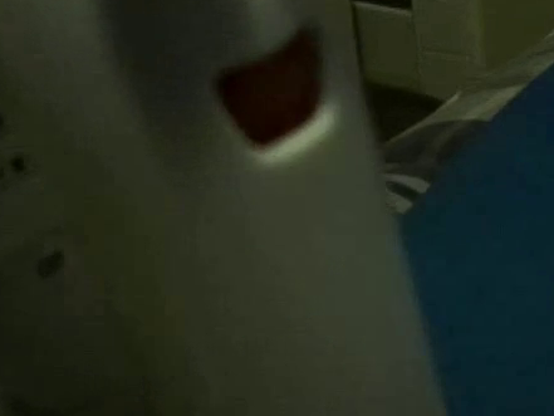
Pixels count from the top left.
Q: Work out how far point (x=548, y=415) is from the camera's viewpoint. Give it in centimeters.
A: Point (x=548, y=415) sits about 21.1 cm away.
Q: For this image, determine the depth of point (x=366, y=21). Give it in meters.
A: Depth: 1.894 m.
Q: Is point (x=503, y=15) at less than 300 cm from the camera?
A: yep
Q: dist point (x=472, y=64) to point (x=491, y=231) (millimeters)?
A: Approximately 1520 mm.
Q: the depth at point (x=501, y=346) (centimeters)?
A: Approximately 23.2 cm.
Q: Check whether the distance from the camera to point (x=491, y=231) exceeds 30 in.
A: nope
